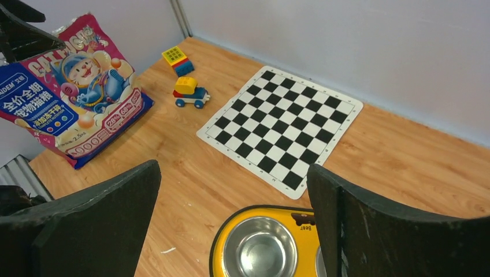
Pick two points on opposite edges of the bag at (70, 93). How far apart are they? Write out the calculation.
Physical size ≈ 28.2 cm
Opposite edges: (25, 128), (122, 55)
Apparent size = √((122 − 25)² + (128 − 55)²) = 121 px
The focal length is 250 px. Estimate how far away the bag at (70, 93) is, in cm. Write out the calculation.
Distance from the camera = focal length × physical size / apparent size = 250 × 28.2 / 121 = 58.3 cm
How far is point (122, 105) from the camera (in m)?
0.692
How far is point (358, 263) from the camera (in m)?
0.083
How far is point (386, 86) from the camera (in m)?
0.615
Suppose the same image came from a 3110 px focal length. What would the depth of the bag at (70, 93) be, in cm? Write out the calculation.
Distance from the camera = focal length × physical size / apparent size = 3110 × 28.2 / 121 = 724.8 cm
